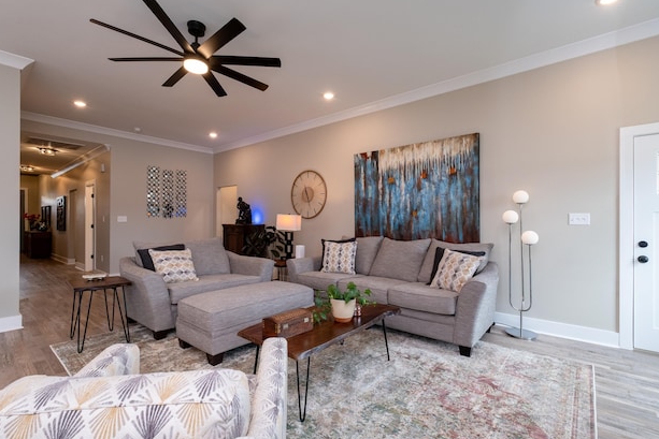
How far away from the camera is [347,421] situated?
6.22 ft

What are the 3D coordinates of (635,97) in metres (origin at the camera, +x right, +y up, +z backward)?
(2.77, 1.11, -2.97)

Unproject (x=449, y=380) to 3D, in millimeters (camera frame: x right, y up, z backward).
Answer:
(883, -1187, -2397)

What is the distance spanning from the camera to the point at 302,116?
5231mm

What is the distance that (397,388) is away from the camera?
89.7 inches

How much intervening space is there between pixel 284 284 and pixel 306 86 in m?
2.47

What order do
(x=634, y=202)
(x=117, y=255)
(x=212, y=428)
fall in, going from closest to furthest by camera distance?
(x=212, y=428), (x=634, y=202), (x=117, y=255)

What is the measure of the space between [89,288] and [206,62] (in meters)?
2.29

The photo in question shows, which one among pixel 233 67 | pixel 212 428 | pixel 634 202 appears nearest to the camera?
pixel 212 428

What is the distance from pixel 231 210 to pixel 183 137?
6.97 ft

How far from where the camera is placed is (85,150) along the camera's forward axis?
679 cm

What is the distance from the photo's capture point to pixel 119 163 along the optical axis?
6.15 meters

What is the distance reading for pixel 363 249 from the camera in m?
4.36

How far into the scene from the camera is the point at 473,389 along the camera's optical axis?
2282 mm

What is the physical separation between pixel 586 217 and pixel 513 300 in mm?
1094

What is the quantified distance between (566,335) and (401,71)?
3.25 m

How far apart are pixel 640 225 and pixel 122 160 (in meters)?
7.62

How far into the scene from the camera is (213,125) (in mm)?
5673

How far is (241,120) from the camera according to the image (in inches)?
215

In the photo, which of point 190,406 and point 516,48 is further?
point 516,48

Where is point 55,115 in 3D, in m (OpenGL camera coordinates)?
(-4.45, 1.69, -5.17)

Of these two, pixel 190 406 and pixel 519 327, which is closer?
pixel 190 406

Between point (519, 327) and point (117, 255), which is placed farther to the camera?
point (117, 255)
